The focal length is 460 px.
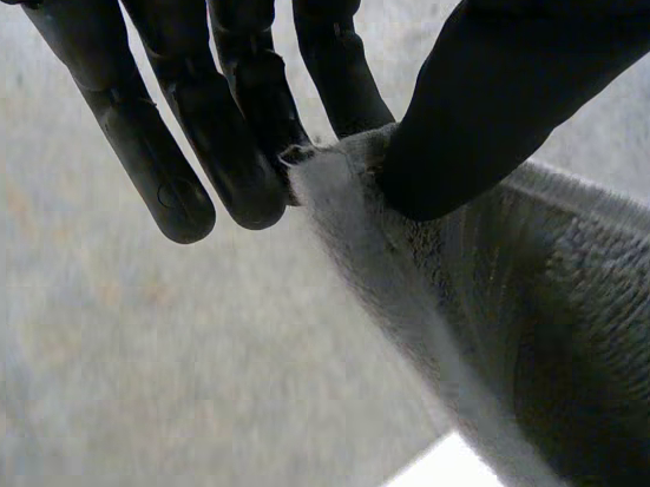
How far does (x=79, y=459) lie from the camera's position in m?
0.572

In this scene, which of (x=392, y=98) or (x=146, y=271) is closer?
(x=146, y=271)

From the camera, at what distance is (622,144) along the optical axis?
86.7cm

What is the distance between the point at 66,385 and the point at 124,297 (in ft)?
0.420

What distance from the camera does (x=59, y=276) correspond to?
59.0cm

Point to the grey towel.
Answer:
[544, 337]

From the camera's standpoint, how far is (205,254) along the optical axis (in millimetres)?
643

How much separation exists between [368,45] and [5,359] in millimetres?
691

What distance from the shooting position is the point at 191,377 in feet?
2.031

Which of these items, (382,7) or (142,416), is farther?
(382,7)

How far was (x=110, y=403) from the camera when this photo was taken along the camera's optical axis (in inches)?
23.19

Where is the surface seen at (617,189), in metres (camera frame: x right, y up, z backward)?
(0.531, 0.099, -0.851)

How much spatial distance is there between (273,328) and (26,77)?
0.482 metres

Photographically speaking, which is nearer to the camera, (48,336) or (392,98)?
(48,336)

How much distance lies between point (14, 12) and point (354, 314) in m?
0.638

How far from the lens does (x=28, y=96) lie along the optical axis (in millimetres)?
604

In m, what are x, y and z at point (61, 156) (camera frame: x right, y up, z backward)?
(-0.355, 0.118, -0.607)

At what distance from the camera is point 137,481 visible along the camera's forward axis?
58.7cm
